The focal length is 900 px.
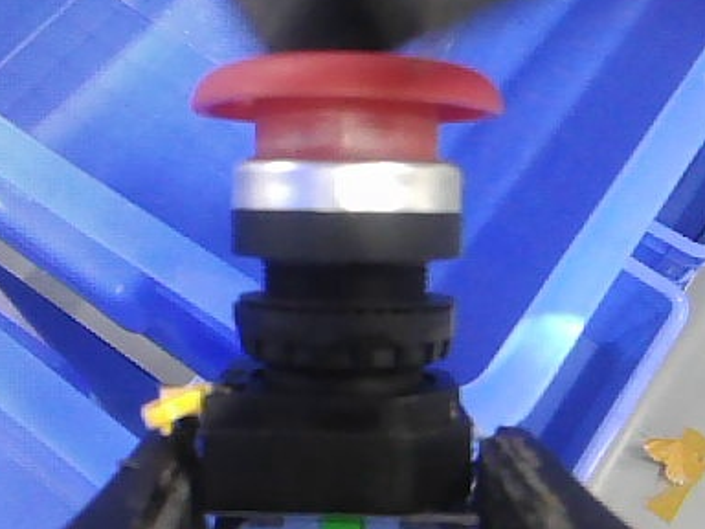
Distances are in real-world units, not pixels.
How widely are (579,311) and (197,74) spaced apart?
28.8cm

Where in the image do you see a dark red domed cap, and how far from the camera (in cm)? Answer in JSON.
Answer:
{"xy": [347, 90], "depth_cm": 9.8}

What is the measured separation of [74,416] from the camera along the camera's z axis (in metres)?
0.223

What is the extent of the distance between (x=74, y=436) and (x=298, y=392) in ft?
0.433

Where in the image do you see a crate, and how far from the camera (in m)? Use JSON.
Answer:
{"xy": [21, 180], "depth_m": 0.255}

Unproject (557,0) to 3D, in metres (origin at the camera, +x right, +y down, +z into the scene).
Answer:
(0.113, -0.146, 0.508)

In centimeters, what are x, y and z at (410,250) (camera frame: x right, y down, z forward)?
(0.7, -0.2, 10.5)

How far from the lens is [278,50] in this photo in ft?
0.425

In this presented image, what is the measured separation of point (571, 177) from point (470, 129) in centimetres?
5.7

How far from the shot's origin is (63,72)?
0.464 metres

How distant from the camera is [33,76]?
46.2 cm

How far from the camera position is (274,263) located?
109mm

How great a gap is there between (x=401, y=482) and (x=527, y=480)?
0.047ft

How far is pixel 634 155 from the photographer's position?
10.61 inches

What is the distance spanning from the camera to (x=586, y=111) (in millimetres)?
470

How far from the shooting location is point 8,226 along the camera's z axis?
10.78 inches

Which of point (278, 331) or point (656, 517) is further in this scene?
point (656, 517)

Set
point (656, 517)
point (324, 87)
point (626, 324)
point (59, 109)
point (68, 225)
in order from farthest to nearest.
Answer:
point (656, 517)
point (626, 324)
point (59, 109)
point (68, 225)
point (324, 87)

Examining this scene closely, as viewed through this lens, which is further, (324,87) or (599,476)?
(599,476)
